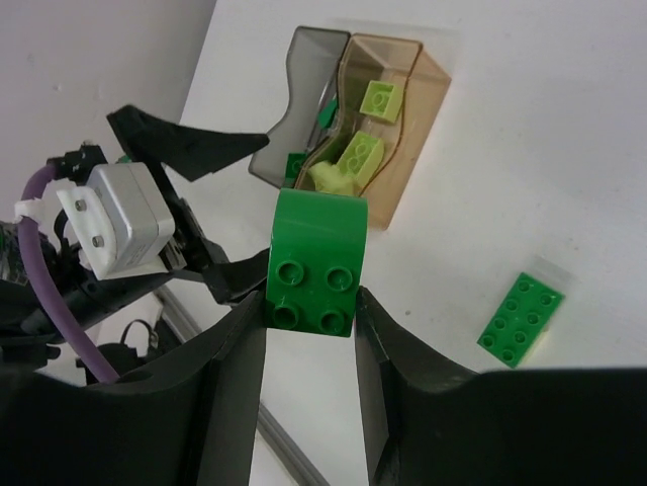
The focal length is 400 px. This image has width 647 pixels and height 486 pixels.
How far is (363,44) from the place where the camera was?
36.1 cm

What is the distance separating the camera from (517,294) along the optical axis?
0.282 meters

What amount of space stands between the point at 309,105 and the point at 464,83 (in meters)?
0.175

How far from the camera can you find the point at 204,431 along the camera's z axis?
69 mm

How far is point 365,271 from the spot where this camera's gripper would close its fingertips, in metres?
0.260

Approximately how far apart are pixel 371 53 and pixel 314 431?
0.392m

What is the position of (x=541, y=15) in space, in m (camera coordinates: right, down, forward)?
(0.169, -0.181, 0.310)

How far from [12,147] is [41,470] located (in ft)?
2.484

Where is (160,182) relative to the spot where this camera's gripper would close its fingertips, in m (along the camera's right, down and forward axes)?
(-0.107, -0.062, 0.121)

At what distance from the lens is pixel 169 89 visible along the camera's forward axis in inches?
29.20

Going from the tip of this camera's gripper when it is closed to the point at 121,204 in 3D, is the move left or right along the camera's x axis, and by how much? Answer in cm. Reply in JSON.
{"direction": "left", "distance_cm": 8.8}

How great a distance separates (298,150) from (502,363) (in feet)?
1.011

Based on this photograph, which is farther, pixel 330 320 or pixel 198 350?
pixel 330 320

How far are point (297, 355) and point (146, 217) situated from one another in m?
0.308

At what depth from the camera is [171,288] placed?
2.180ft

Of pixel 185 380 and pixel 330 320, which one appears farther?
pixel 330 320

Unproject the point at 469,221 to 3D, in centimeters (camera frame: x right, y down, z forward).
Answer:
(12.2, -2.1, 33.7)

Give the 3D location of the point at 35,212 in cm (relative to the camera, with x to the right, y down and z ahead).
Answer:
(-12.9, -1.5, 17.6)

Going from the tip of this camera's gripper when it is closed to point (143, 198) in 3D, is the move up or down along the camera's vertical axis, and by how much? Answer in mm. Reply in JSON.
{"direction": "up", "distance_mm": 42}

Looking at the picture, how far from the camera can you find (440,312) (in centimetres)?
34.8

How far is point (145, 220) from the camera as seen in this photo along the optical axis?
0.187m

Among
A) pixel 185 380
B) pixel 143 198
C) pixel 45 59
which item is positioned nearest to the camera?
pixel 185 380

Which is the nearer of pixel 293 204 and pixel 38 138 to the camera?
pixel 293 204

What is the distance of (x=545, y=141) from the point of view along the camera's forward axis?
0.302 m

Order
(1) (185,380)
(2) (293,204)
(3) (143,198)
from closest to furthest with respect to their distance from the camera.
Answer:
1. (1) (185,380)
2. (2) (293,204)
3. (3) (143,198)

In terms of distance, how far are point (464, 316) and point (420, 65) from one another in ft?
0.681

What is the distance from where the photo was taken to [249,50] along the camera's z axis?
56.9 centimetres
